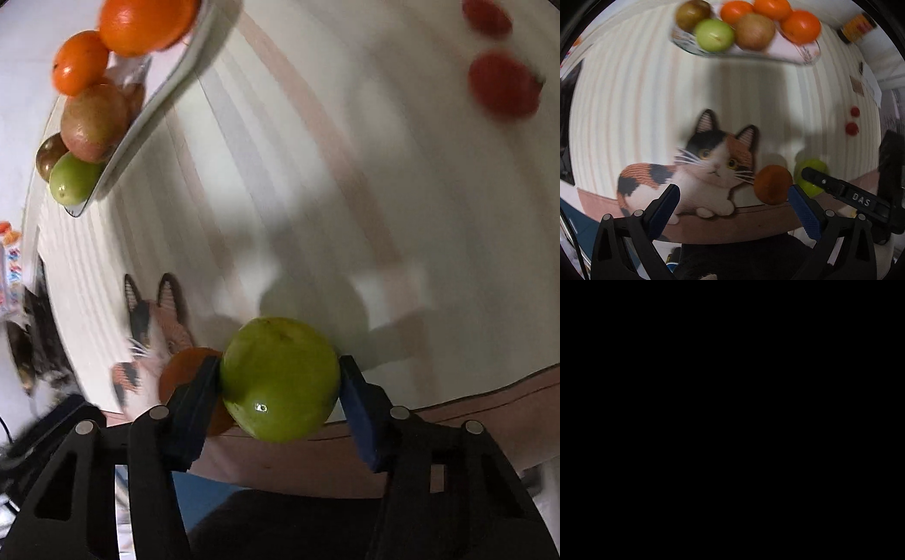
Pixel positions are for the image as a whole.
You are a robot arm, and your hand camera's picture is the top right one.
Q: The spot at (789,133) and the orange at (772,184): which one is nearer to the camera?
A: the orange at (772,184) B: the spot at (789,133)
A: A
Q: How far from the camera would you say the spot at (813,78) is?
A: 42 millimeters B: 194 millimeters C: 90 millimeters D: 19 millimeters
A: B
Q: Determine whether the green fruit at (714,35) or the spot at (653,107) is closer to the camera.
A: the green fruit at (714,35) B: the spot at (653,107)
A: A
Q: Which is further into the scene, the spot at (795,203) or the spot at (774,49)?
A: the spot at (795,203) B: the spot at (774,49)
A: B
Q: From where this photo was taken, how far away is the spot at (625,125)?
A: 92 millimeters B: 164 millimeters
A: B
